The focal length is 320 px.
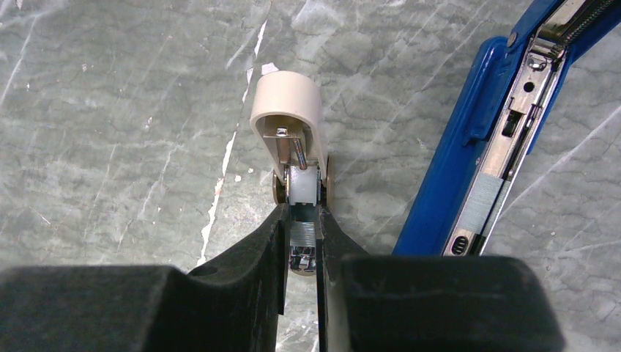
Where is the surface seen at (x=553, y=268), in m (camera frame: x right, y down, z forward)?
(0.122, 0.048, 0.162)

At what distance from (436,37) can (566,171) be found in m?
0.091

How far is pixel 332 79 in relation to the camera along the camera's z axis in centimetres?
16.0

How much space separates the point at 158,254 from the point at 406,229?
0.474 feet

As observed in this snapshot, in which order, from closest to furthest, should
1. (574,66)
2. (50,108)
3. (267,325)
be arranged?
(267,325) → (574,66) → (50,108)

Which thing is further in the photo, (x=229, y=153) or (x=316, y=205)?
(x=229, y=153)

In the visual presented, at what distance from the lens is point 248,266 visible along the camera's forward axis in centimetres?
8.0

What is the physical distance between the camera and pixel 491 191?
5.17 inches

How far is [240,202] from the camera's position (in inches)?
6.97

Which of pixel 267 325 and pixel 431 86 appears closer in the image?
pixel 267 325

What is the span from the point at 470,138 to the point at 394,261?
0.127 m

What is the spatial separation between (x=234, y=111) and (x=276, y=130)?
0.072 m

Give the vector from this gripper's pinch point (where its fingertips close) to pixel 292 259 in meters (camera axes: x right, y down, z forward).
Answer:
(-0.006, 0.025, 0.014)

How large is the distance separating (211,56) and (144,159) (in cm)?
7.0

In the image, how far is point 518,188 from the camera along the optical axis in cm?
15.8

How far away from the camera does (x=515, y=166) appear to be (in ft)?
0.422

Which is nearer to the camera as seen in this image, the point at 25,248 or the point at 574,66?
the point at 574,66

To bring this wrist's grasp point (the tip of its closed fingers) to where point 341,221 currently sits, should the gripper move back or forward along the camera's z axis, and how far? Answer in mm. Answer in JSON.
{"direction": "forward", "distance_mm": 22}

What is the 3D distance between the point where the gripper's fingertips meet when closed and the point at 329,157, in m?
0.032

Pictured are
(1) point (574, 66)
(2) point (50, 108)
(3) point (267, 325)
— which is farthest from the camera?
(2) point (50, 108)

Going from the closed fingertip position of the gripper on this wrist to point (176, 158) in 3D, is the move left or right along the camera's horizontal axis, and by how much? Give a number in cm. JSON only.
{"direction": "left", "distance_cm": 7.2}

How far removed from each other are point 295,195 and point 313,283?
0.060m

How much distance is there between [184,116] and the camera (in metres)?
0.173

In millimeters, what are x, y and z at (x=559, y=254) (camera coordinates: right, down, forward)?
(125, 41, 161)

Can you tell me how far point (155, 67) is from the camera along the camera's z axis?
6.70 inches

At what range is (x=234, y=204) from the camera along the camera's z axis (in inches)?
7.00

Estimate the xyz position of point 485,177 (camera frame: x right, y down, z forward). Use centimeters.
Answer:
(7.0, 0.1, 13.1)
